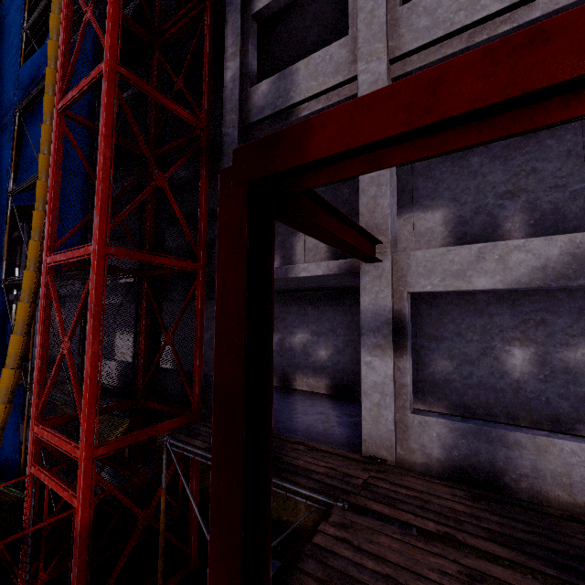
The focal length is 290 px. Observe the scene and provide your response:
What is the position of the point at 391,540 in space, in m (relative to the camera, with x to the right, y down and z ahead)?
(1.12, 2.81, 3.31)

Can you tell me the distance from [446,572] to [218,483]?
2.54 m

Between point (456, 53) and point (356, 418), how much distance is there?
8.42 meters

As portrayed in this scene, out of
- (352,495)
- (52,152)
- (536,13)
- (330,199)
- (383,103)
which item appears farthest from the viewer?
(330,199)

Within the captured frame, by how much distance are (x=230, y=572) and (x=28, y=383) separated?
12.2 metres

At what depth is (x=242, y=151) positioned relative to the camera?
7.84 ft

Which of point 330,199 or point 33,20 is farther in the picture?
point 33,20

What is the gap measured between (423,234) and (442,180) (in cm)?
170

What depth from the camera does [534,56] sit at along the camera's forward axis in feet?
4.56

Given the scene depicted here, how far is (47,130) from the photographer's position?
973 centimetres

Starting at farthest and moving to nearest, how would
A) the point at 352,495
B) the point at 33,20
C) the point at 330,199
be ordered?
the point at 33,20 > the point at 330,199 > the point at 352,495

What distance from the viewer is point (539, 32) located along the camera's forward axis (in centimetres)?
138

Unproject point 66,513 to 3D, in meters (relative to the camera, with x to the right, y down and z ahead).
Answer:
(-4.21, 4.11, 5.45)

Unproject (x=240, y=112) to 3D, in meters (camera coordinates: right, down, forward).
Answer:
(-1.43, -4.99, 8.12)

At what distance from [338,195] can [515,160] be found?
5230 mm

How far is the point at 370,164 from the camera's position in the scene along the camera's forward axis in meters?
2.17

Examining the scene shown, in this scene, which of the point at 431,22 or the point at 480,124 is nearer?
the point at 480,124

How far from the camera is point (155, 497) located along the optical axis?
22.0 ft

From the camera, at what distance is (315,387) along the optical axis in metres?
10.8

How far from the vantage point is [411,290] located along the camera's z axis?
5.43 m

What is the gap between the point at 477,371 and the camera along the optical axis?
8.12m

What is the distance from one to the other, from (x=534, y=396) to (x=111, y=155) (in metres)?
11.4
